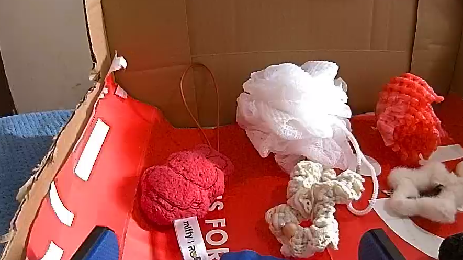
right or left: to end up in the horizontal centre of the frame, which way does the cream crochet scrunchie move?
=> left
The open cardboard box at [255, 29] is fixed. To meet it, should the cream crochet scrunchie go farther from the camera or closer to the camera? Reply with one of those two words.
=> farther
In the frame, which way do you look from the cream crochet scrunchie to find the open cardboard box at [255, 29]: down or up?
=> up
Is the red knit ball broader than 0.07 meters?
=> no
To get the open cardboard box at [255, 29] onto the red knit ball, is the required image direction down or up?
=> down
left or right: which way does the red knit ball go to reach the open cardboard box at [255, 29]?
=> right
